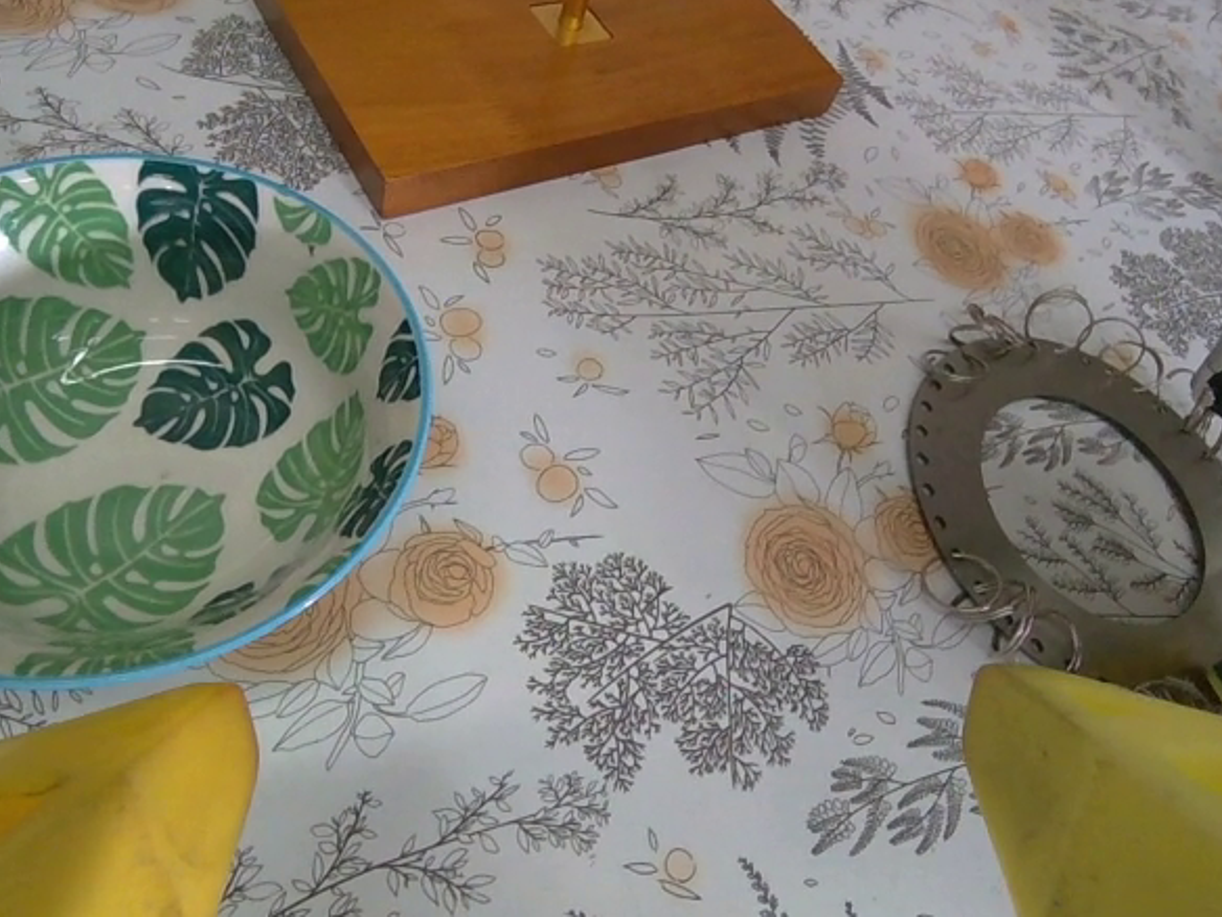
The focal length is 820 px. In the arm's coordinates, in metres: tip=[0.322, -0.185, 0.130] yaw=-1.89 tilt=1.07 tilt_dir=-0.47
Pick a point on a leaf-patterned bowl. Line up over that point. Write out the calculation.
Leaf-patterned bowl: pixel (174, 382)
Going straight down, the gripper lands at: (476, 837)
Gap right in the image ≈ -0.088 m
Gap up in the image ≈ 0.101 m
Image right, in the arm's axes = (cos(yaw), sin(yaw)) = (cos(-1.89), sin(-1.89)) = (-0.314, -0.949)
Image up, in the arm's axes = (-sin(yaw), cos(yaw)) = (0.949, -0.314)
Move = gap right × image right + gap up × image up = -0.088 × (-0.314, -0.949) + 0.101 × (0.949, -0.314) = (0.123, 0.052) m
Goal = tip + move = (0.322, -0.185) + (0.123, 0.052) = (0.445, -0.133) m
Length of the move = √(0.123² + 0.052²) = 0.134 m
Lined up before moving (within 0.02 m)? 0.134 ≥ 0.02, so no
